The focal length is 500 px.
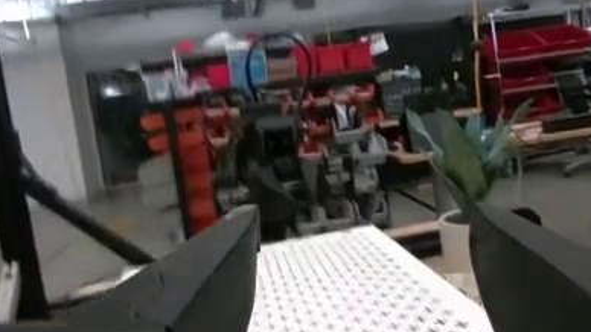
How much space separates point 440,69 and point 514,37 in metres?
0.738

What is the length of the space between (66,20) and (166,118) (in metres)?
2.315

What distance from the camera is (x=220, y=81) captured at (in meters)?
2.618

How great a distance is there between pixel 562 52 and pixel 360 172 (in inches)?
126.19

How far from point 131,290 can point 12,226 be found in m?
0.772

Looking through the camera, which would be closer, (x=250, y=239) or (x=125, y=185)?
(x=250, y=239)

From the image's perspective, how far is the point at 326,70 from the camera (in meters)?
2.438

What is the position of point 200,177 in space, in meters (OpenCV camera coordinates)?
(-0.566, 0.064, 2.981)

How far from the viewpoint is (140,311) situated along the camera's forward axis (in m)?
0.063

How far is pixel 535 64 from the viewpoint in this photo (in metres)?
4.493

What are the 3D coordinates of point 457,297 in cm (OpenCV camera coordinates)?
(9.8, 7.9, 29.6)

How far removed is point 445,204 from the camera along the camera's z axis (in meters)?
2.789

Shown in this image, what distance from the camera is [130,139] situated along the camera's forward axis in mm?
4713

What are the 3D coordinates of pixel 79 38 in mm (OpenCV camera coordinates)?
(-1994, -1183, 4557)

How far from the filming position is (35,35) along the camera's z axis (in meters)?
4.499

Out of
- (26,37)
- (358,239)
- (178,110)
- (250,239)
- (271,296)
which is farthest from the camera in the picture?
(26,37)

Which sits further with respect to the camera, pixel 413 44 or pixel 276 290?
pixel 413 44

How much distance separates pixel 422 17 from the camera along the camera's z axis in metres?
4.802

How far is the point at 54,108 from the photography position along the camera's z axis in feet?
15.074

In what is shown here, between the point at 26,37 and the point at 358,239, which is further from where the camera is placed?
the point at 26,37

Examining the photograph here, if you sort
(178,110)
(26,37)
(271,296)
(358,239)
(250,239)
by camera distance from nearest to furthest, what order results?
1. (250,239)
2. (271,296)
3. (358,239)
4. (178,110)
5. (26,37)

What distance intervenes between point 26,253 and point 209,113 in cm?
192.1

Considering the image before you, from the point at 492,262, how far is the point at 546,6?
220.41 inches
